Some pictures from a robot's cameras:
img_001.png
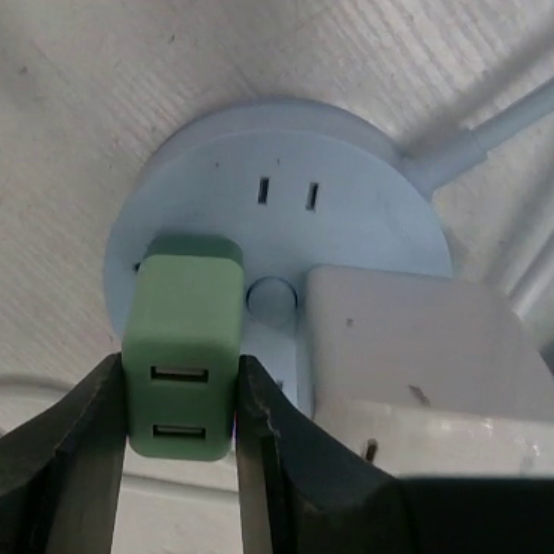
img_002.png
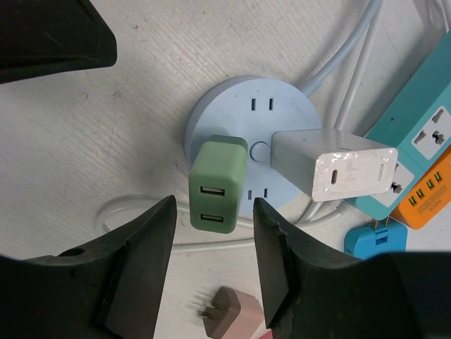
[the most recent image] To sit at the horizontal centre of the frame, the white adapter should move left.
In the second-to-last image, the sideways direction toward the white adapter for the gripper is right.
